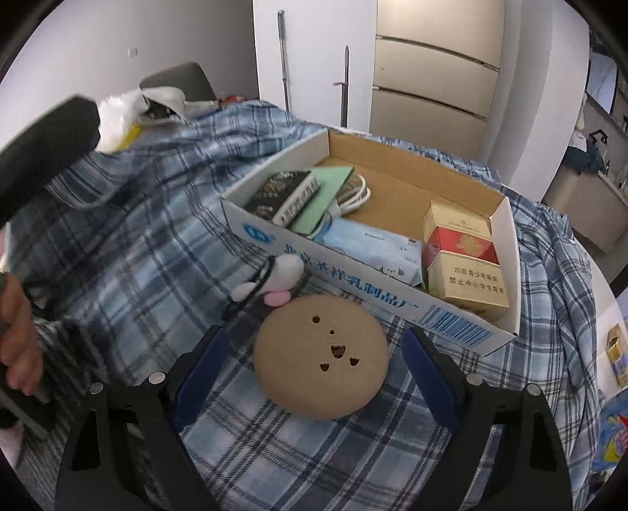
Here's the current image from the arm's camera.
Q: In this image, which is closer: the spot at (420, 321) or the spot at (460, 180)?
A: the spot at (420, 321)
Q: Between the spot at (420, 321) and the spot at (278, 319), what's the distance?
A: 9.5 centimetres
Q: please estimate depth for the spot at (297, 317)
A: 14.8 centimetres
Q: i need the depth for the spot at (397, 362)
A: 14.3 centimetres
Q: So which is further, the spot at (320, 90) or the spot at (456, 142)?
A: the spot at (320, 90)
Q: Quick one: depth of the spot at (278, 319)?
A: 14.6 centimetres
